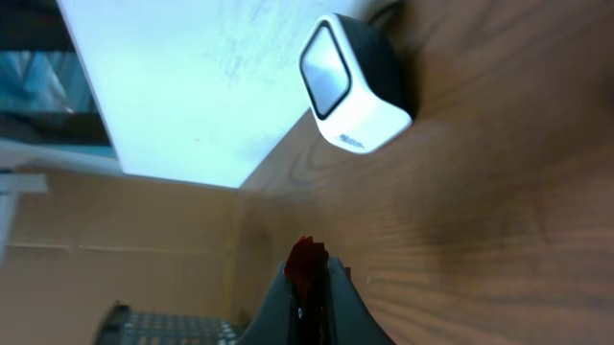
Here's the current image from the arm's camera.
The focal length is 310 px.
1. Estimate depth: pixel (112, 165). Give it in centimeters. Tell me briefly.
Along the camera's viewing axis, pixel (112, 165) is 91.6 centimeters out.
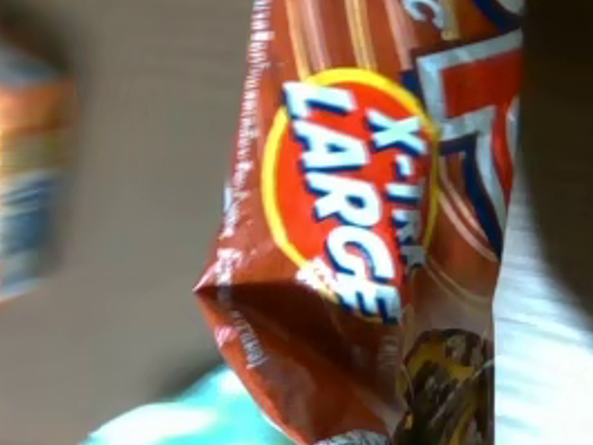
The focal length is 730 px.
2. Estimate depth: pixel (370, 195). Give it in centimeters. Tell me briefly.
Along the camera's viewing axis, pixel (370, 195) is 8.9 centimeters out.
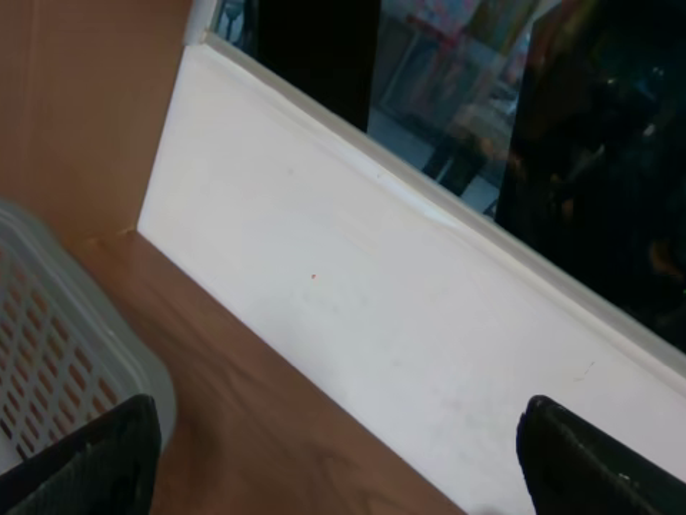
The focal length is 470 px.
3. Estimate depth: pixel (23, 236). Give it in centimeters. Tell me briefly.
Along the camera's viewing axis, pixel (23, 236) is 36.9 centimeters out.
